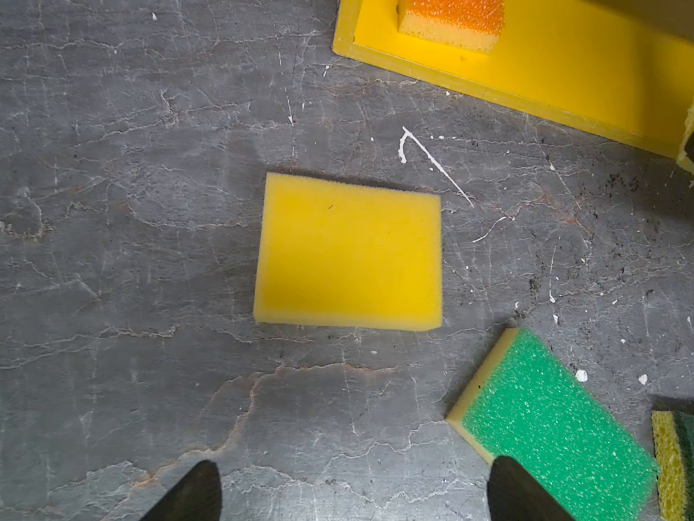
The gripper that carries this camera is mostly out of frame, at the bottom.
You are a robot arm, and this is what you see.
How far is the yellow foam sponge located at (x=351, y=240) from the tool's pointing line, up or down, in the wrist camera image?
1. down: 2.4 cm
2. up: 2.4 cm
2. up: 2.4 cm
Is the orange sponge located at (x=446, y=13) on the left or right of the gripper as seen in the photo?
1. left
2. right
2. right
How big a vertical shift, in the gripper's frame, aims the gripper at the orange sponge located at (x=446, y=13)?
1. up: 13.2 cm
2. down: 13.2 cm
1. up: 13.2 cm
Along the approach direction, how far must the gripper still advance to reach the bright green rectangular sponge located at (x=523, y=413)?
1. 17.6 cm
2. 8.6 cm
2. 8.6 cm
Please report the left/right offset of the bright green rectangular sponge located at (x=523, y=413) from the gripper.
1. right: 9.7 cm
2. left: 9.7 cm
1. right: 9.7 cm
Along the tool's pointing axis, how far past the tip is the yellow foam sponge located at (x=351, y=240)?
1. 8.0 cm
2. 11.4 cm
2. 11.4 cm
